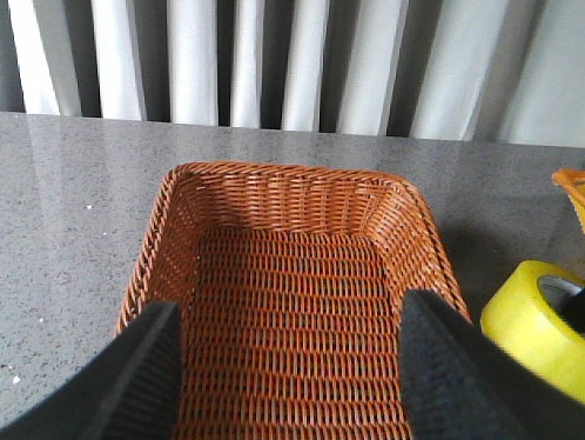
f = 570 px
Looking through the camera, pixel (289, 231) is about 563 mm away.
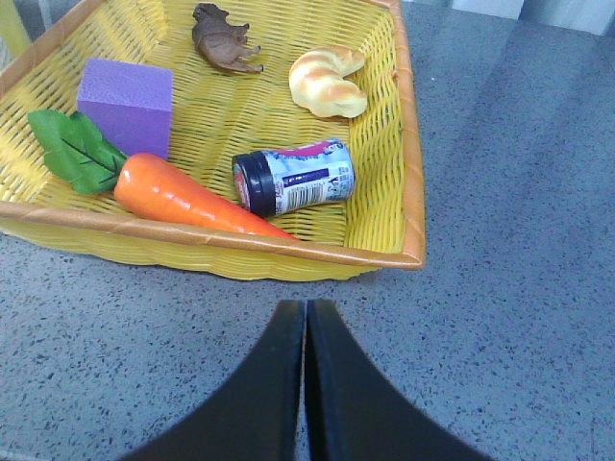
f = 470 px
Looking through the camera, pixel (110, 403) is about 259 mm away.
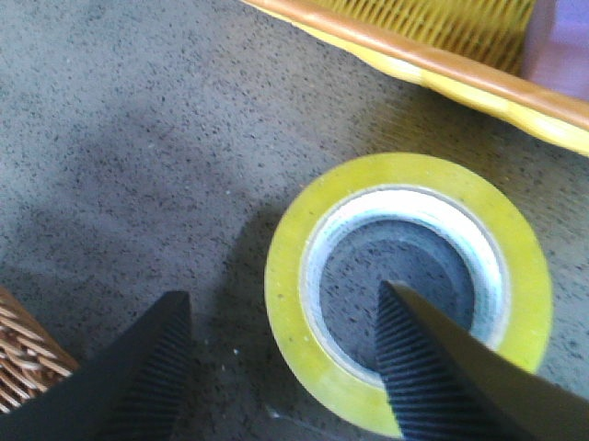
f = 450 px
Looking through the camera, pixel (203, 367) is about 234 mm away.
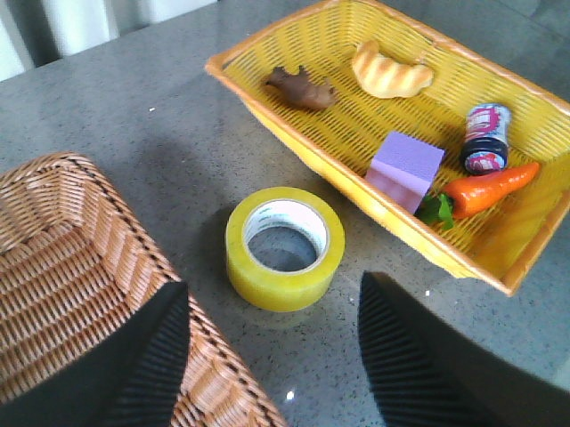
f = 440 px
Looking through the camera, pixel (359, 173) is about 507 mm away.
